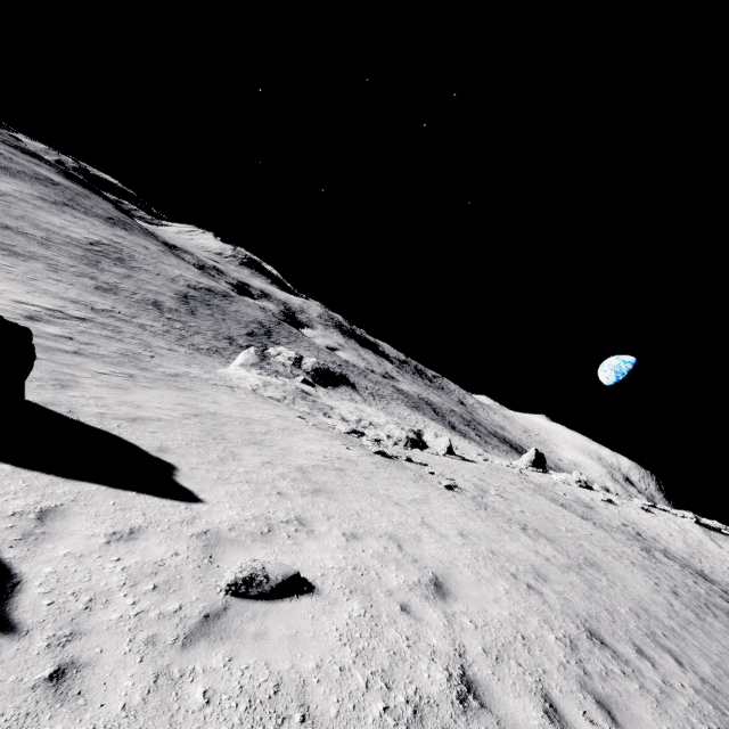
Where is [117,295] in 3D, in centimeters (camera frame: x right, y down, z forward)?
(-3271, -914, 4834)

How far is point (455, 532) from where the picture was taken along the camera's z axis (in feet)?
33.5

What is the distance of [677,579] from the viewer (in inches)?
611

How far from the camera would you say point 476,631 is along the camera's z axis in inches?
215

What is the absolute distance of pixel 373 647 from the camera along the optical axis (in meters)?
4.39

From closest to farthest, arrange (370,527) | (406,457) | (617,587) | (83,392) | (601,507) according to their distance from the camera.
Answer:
(370,527), (617,587), (83,392), (406,457), (601,507)

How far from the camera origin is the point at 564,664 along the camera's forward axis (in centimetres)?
548

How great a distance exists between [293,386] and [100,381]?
22857 millimetres

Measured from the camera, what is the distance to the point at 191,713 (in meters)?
2.94

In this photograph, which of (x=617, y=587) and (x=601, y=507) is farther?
(x=601, y=507)

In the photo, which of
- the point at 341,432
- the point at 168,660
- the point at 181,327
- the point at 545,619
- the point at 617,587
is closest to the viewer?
the point at 168,660

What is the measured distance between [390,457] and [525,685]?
634 inches

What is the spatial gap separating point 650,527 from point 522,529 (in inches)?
909

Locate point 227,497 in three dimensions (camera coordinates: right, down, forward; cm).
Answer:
(-284, 274, 753)

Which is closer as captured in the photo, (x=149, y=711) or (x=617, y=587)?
(x=149, y=711)

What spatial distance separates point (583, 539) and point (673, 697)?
11059 mm

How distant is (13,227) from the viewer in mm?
53844

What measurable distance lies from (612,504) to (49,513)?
38656mm

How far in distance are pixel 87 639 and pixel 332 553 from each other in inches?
153

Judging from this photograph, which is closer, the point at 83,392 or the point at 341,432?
the point at 83,392

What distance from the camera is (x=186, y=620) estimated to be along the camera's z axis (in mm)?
3900

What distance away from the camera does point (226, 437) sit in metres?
12.2

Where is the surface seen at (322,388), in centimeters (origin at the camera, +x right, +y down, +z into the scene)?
(-540, 318, 4731)
